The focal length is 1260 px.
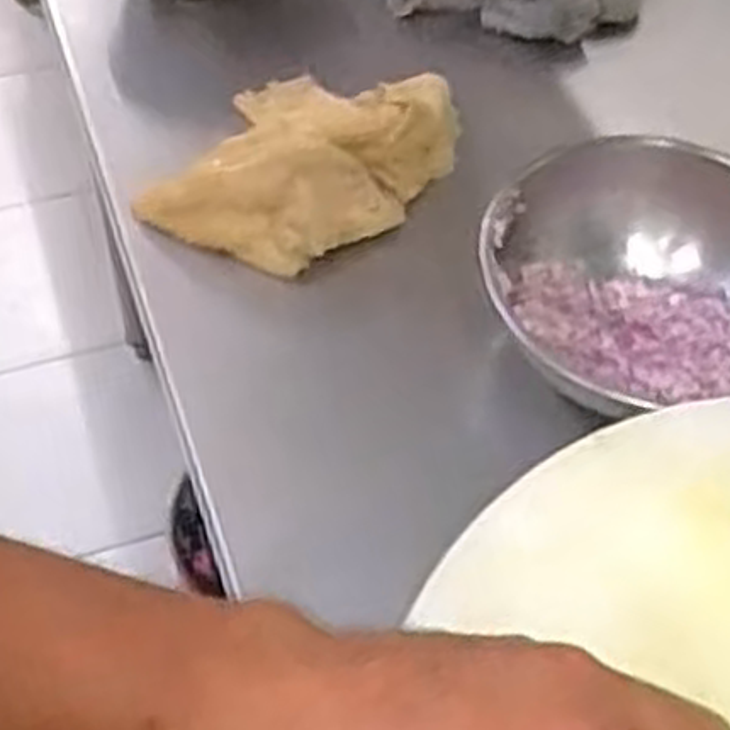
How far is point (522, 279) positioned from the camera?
0.671m

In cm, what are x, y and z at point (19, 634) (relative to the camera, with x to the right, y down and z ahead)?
(-9.1, 7.0, 33.4)

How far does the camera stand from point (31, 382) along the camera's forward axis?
1.745 m

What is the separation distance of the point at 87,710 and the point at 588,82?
0.618 metres

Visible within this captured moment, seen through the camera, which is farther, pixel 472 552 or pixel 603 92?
pixel 603 92

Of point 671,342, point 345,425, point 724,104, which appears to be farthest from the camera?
point 724,104

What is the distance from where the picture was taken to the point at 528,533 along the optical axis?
1.617ft

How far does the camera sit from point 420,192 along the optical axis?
74.2 centimetres

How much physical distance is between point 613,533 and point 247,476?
29.4cm

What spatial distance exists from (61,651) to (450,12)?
2.035 ft

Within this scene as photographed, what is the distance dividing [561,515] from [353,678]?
0.540 feet

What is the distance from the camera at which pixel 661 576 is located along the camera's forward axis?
486 mm

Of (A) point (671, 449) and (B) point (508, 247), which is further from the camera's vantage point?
(B) point (508, 247)

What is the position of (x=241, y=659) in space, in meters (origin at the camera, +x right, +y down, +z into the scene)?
(-0.033, 0.079, 0.346)

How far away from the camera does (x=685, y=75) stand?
2.746 ft

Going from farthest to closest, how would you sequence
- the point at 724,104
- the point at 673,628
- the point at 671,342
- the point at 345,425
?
1. the point at 724,104
2. the point at 345,425
3. the point at 671,342
4. the point at 673,628

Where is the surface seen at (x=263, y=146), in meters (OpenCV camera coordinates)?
(-0.057, -0.122, 0.701)

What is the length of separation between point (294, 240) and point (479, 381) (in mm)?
137

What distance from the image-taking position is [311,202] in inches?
26.90

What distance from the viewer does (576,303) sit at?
67.9cm

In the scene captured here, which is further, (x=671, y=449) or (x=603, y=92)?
(x=603, y=92)

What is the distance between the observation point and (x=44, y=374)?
1.740 m
